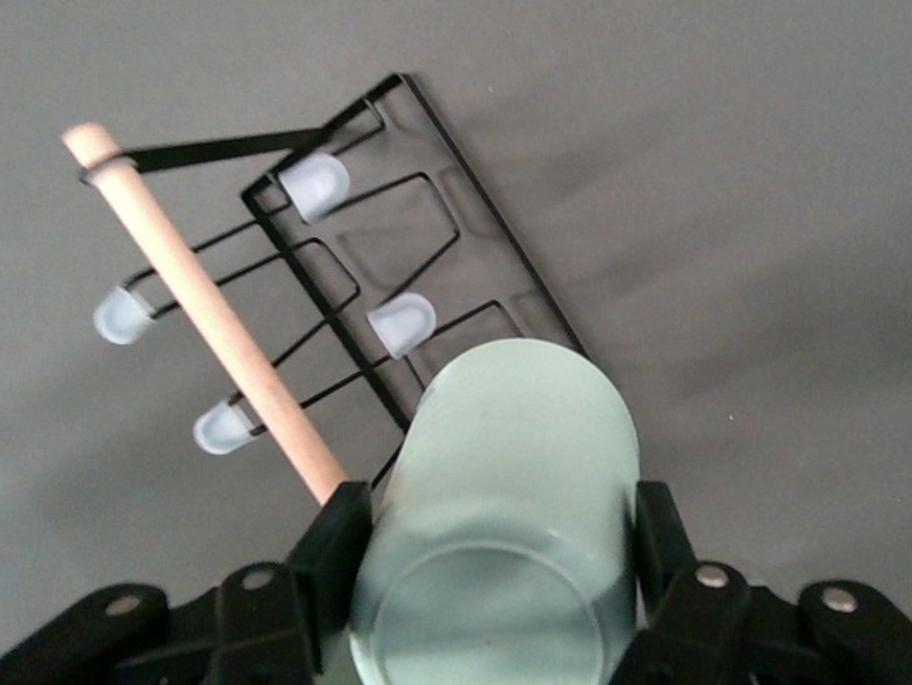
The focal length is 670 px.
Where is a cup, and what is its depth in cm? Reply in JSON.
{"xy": [503, 532], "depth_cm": 12.2}
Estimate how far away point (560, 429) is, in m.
0.156
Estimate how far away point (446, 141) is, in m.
0.391
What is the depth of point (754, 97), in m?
0.363
